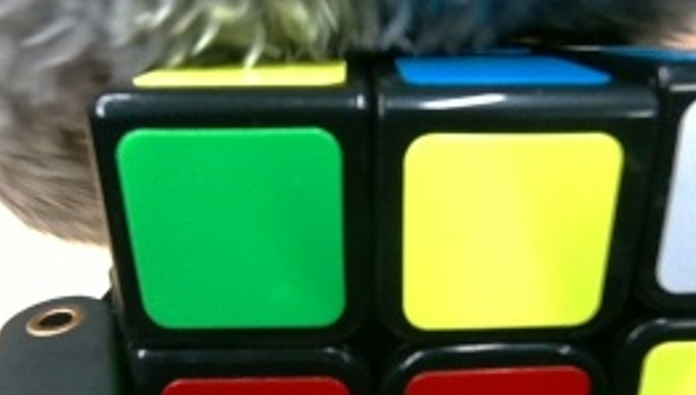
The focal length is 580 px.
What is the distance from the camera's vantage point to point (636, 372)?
63 mm

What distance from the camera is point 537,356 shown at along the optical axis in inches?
2.51

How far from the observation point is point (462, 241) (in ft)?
0.198

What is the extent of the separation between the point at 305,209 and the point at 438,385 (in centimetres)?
2.6

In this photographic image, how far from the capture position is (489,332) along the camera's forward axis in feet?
0.208

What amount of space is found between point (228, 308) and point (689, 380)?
5.3 cm

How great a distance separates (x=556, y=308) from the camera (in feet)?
0.203

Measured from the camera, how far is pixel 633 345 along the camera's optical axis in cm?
6.2

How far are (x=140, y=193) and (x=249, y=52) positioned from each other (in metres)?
0.021

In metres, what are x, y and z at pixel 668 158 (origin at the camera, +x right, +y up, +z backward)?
(0.032, 0.004, -0.056)

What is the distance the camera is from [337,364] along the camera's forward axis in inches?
2.59

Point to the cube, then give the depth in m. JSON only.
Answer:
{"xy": [502, 302], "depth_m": 0.062}

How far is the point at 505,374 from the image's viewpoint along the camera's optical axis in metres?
0.064

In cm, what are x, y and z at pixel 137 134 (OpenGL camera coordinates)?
(-2.1, 0.6, -5.9)
